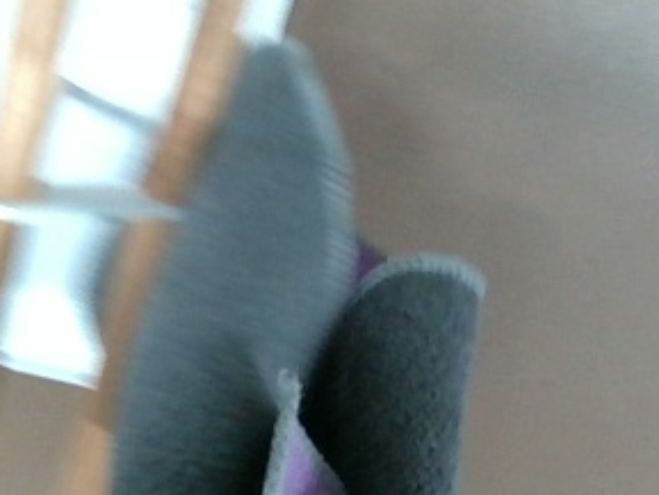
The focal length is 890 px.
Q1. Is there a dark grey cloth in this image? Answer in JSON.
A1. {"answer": true}

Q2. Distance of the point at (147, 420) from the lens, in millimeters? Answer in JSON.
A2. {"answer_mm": 188}

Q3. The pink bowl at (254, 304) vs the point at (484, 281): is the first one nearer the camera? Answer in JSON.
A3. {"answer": null}

